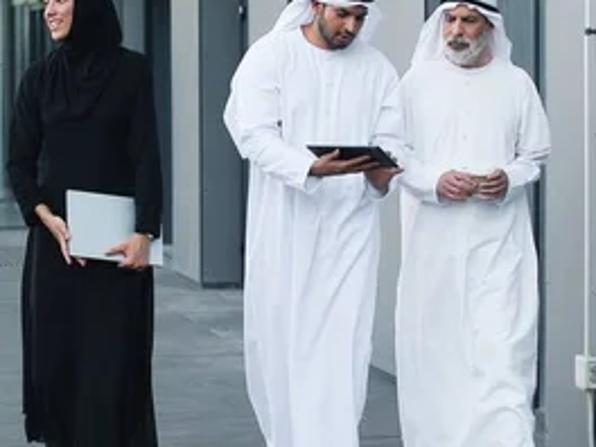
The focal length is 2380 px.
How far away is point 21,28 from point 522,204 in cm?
1857

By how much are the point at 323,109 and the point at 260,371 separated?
0.98 meters

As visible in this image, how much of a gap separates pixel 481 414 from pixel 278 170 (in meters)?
1.16

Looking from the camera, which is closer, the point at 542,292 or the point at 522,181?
the point at 522,181

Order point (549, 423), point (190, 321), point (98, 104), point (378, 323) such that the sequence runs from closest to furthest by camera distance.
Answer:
point (98, 104)
point (549, 423)
point (378, 323)
point (190, 321)

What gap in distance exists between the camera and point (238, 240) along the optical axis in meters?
17.8

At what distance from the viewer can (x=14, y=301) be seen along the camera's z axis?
1715cm

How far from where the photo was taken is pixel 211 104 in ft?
58.3

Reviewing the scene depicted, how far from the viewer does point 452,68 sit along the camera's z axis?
28.2ft

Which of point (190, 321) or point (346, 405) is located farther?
point (190, 321)

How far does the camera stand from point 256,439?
10.2 metres

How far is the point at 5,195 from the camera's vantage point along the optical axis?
87.1 feet

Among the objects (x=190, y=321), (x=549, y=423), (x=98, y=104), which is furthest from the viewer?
(x=190, y=321)

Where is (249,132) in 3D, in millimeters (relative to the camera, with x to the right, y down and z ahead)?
(-171, -321, 8354)

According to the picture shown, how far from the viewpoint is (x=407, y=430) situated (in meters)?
8.69

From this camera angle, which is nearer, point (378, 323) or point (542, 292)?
point (542, 292)

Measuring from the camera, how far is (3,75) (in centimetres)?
2673

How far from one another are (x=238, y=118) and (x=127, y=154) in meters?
0.74

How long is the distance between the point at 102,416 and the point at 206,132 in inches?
397

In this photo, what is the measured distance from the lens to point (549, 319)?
30.8 feet

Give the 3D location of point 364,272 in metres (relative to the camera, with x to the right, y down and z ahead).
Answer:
(0.24, 0.17, 8.44)

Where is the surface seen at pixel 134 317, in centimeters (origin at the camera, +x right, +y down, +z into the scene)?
(-54, 31, 778)

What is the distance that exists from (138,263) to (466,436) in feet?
4.94
